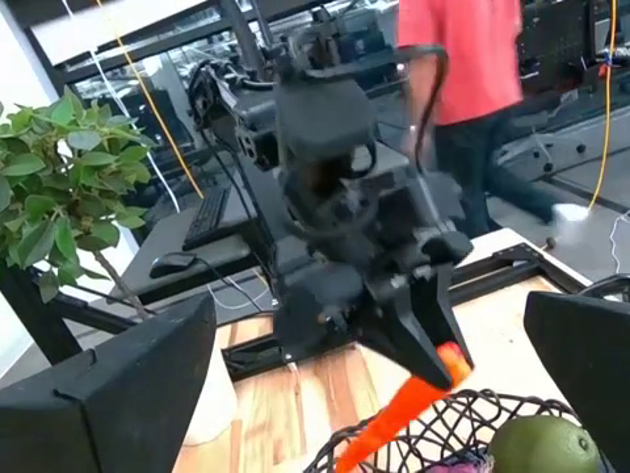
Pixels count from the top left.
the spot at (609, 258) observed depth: 2.087 meters
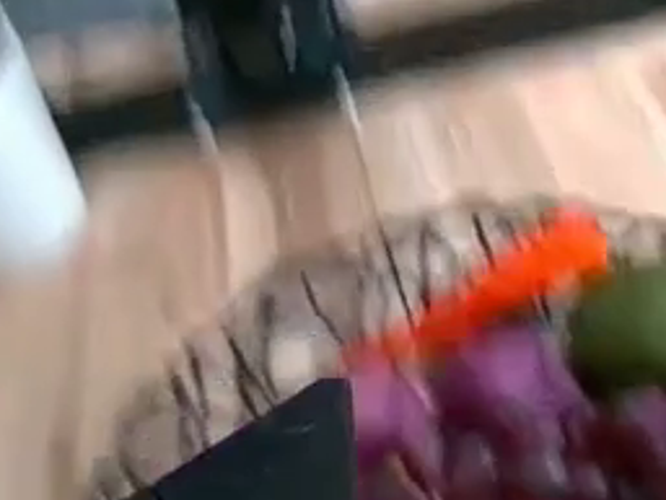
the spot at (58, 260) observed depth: 0.594 meters
